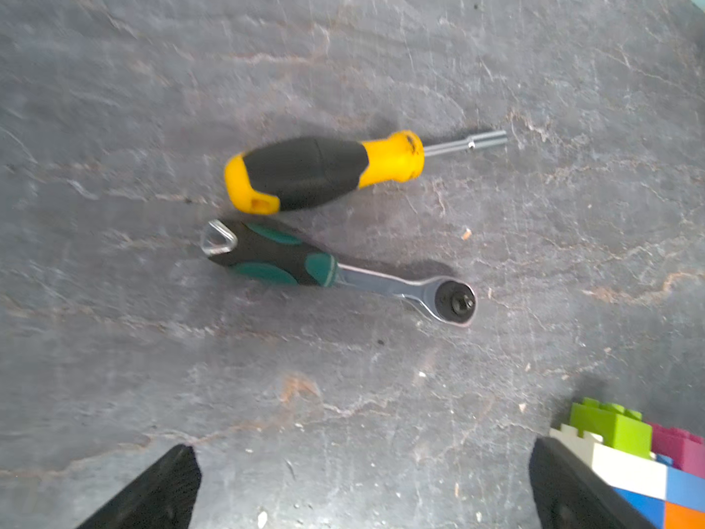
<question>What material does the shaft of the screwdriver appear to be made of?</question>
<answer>The shaft of the screwdriver appears to be made of metal.</answer>
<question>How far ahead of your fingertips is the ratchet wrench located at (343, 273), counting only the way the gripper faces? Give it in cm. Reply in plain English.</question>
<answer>The approach depth from the fingertips to the ratchet wrench located at (343, 273) is about 10.1 cm.</answer>
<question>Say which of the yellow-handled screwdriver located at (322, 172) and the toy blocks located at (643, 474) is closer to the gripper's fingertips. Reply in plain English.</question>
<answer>From the fingertips, the nearer of the yellow-handled screwdriver located at (322, 172) and the toy blocks located at (643, 474) is the yellow-handled screwdriver.</answer>
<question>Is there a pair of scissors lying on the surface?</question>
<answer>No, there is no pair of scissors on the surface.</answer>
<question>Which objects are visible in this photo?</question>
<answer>The photo shows a screwdriver, a ratchet wrench, several toy blocks and two dark gripper fingers on or above a grey surface.</answer>
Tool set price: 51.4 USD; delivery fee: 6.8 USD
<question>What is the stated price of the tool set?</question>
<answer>The stated price of the tool set is 51.4 USD.</answer>
